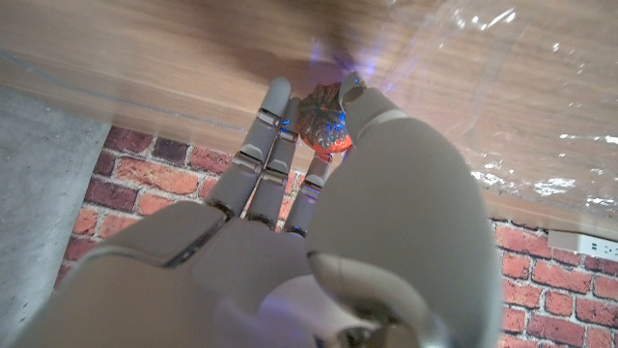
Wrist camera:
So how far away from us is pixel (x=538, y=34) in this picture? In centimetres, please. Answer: roughly 8.9 cm
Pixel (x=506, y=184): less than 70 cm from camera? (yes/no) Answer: yes
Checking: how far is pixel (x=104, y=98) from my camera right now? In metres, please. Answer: roughly 0.318 m
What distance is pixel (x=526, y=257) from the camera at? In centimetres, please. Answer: roughly 62.0 cm
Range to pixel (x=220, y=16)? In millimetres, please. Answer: roughly 118 mm
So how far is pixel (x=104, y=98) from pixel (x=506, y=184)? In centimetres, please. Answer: roughly 58.4 cm
